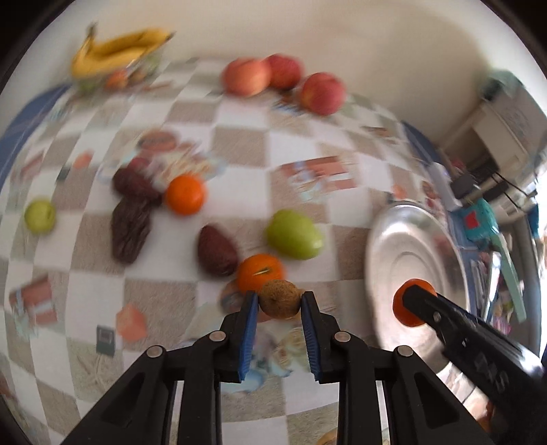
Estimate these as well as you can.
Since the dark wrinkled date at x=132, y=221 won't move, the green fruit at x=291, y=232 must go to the left in the image to meet it.
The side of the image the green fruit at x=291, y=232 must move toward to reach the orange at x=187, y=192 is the left.
